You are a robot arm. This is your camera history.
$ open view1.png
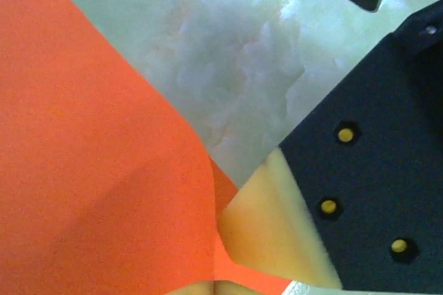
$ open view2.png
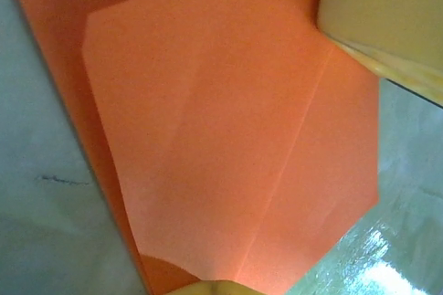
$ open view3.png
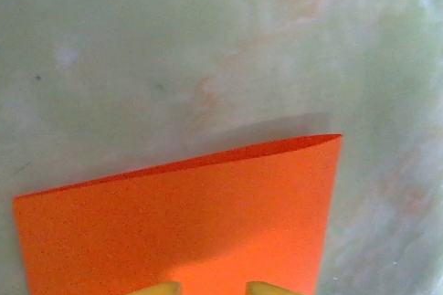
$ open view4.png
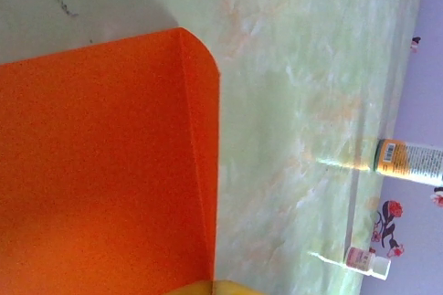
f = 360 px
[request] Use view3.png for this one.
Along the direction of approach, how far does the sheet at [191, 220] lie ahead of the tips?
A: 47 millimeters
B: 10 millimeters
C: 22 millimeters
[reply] B
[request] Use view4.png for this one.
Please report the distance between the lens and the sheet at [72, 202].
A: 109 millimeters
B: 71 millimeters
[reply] A
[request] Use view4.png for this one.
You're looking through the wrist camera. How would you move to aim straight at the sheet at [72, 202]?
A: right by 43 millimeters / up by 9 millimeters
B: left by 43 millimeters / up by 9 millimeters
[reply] B
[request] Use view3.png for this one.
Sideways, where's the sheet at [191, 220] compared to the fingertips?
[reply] left by 6 millimeters
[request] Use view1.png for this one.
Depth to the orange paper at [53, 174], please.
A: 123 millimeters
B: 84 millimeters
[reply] A
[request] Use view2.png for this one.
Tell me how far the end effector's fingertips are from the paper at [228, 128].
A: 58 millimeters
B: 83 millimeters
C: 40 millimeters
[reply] C
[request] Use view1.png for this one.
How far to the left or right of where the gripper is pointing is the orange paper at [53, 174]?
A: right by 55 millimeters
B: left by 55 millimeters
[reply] B
